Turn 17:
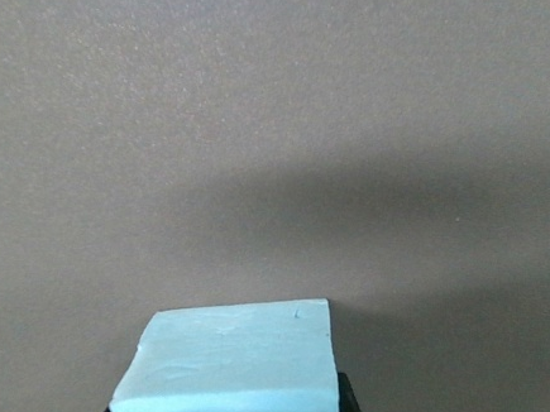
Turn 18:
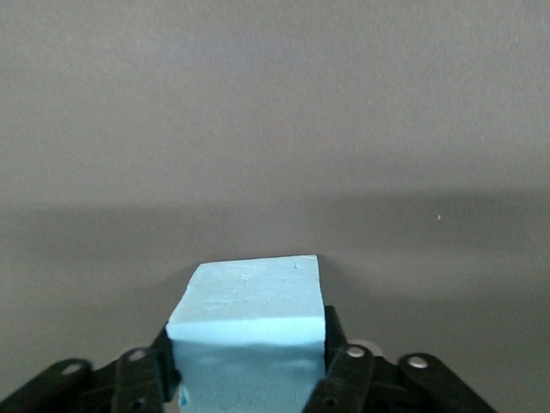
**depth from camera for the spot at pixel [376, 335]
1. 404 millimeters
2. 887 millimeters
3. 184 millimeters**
3. 184 millimeters

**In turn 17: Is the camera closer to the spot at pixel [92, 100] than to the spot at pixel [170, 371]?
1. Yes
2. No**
2. No

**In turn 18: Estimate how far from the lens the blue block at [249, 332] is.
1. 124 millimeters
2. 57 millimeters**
1. 124 millimeters

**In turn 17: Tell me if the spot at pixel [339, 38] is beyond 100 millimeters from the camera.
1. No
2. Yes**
2. Yes

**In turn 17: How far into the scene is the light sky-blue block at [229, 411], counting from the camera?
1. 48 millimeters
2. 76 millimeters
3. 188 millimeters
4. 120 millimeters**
4. 120 millimeters

